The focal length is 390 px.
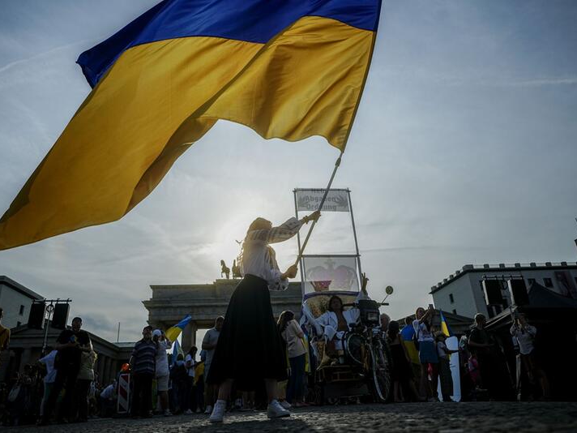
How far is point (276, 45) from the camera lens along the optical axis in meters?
4.84

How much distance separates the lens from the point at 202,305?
134ft

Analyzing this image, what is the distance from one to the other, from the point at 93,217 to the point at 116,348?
54.7m

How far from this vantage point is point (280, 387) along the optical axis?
8.18 meters

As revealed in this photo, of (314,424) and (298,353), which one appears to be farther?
(298,353)

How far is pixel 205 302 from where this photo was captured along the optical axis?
40947 millimetres

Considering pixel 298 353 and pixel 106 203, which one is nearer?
pixel 106 203

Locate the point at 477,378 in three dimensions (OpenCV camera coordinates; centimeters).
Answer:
(533, 458, 1149)

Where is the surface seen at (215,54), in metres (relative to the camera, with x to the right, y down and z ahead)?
(-0.88, -1.93, 4.66)

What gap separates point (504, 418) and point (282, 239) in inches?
93.4

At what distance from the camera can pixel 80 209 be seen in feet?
13.4

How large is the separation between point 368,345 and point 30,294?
70.4 metres

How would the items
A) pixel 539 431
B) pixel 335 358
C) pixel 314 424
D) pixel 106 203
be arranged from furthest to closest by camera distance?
pixel 335 358 → pixel 106 203 → pixel 314 424 → pixel 539 431

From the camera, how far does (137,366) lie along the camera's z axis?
827cm

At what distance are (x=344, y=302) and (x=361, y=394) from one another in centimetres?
697

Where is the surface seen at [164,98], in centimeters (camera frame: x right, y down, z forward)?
(-143, -135, 444)

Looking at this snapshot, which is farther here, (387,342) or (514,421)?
(387,342)

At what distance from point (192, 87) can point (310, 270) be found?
12.3 m

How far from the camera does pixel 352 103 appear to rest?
15.7ft

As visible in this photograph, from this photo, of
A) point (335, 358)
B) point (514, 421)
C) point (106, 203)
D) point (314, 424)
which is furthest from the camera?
point (335, 358)

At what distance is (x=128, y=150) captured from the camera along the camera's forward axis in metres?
4.22

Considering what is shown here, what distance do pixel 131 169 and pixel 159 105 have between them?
2.74 ft

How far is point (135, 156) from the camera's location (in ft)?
13.8
